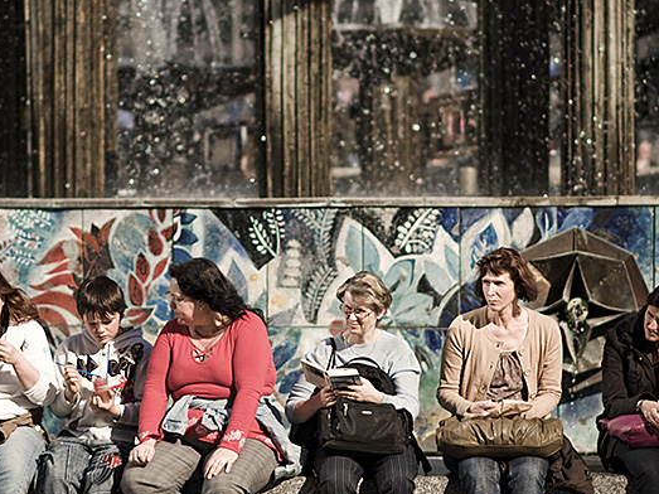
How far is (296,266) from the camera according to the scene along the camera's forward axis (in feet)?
50.2

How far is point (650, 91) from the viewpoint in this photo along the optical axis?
20489 millimetres

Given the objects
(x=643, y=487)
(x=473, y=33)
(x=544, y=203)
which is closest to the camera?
(x=643, y=487)

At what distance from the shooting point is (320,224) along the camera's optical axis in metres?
15.3

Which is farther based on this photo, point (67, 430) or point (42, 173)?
point (42, 173)

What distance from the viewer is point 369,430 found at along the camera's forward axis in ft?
40.4

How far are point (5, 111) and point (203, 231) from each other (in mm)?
2423

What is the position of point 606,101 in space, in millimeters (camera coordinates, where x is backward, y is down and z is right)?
(-16281, -766, 1459)

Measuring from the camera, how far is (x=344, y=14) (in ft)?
87.4

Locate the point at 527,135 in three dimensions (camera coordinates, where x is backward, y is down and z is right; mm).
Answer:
(-19229, -694, 1231)

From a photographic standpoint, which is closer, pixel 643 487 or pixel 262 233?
pixel 643 487

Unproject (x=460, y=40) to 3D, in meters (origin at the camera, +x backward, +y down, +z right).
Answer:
(-22.91, -1.53, 0.97)

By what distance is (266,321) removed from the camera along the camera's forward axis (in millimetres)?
15279

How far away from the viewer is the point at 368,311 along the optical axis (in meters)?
12.7

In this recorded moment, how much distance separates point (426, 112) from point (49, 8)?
6841 millimetres

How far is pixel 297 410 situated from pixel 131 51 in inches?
399

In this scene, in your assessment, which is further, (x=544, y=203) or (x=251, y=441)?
(x=544, y=203)

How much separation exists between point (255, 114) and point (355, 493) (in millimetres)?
4970

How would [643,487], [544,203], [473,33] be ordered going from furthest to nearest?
1. [473,33]
2. [544,203]
3. [643,487]

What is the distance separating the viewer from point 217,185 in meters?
19.5

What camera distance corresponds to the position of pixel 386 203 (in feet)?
49.9

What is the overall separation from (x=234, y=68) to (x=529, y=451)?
11.0m

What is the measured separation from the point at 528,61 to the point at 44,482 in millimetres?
7566
